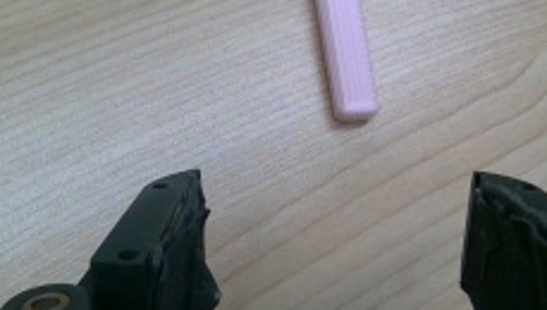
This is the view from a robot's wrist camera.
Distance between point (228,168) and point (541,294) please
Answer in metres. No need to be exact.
Approx. 0.08 metres.
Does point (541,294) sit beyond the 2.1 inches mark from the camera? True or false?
True.
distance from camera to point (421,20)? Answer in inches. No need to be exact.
Approx. 6 inches.
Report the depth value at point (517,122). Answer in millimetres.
Approx. 157 millimetres.
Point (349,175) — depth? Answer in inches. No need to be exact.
Approx. 6 inches.
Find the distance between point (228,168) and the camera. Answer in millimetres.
Approx. 137 millimetres.
